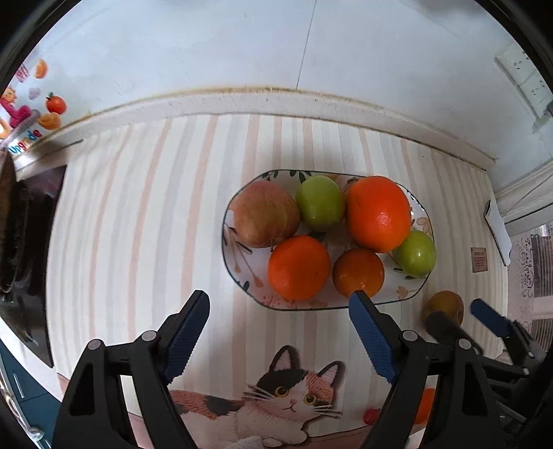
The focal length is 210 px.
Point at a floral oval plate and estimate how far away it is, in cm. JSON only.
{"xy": [238, 276], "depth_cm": 20.8}
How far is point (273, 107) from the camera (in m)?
0.28
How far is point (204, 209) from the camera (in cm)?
24.9
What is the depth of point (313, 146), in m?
0.28
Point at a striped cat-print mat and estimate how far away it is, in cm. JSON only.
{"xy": [138, 221], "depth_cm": 23.7}
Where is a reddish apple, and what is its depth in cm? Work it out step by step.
Position in the image: (264, 214)
Opposite edges: (235, 230), (292, 196)
Apparent size = sqrt((292 - 235)^2 + (230 - 196)^2) = 66 px
True size ≈ 6.3 cm
Depth = focal length * true size / apparent size = 210 * 6.3 / 66 = 20.0 cm
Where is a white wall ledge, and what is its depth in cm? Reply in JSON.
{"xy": [276, 100], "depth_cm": 26.6}
